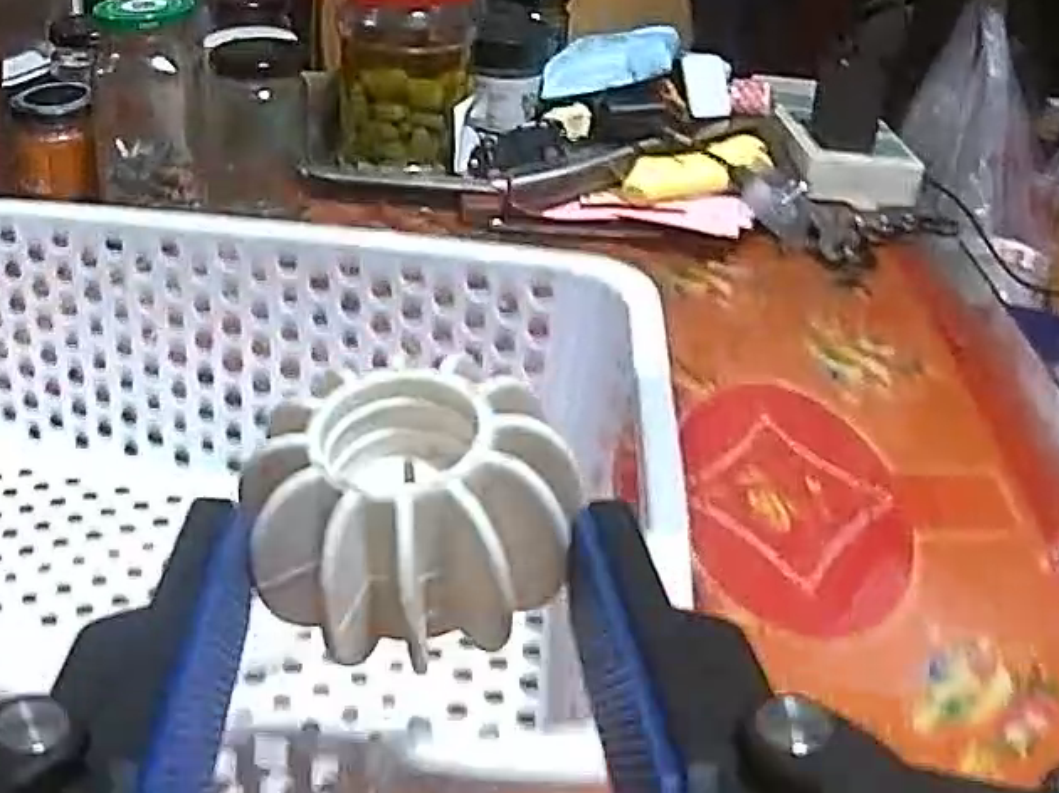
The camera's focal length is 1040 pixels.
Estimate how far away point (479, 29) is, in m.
0.667
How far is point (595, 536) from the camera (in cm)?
10.9
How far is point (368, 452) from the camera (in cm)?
12.4
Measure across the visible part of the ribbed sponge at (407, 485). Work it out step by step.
True size: about 3.4 cm
Opposite edges: (382, 370), (441, 635)
Size in pixels = sqrt((441 - 382)^2 + (635 - 370)^2) = 271 px
